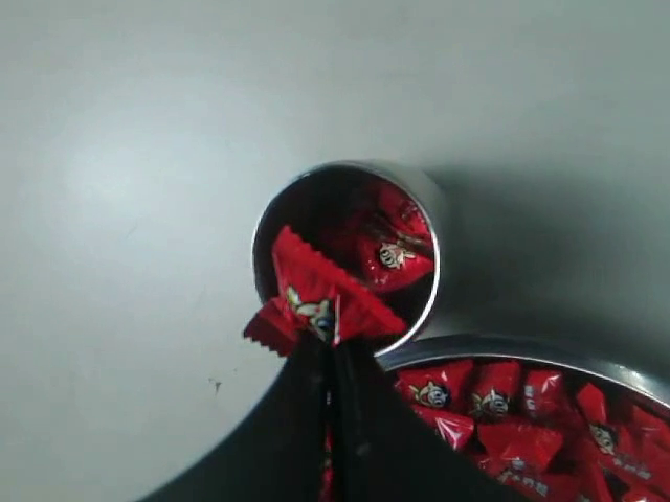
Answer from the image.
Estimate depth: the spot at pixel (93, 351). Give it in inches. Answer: 12.0 inches.
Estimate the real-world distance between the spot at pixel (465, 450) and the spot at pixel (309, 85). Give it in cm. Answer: approx 17.8 centimeters
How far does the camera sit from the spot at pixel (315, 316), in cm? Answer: Its depth is about 11.3 centimeters.
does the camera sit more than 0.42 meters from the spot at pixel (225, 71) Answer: no
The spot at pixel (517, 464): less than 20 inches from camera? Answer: yes
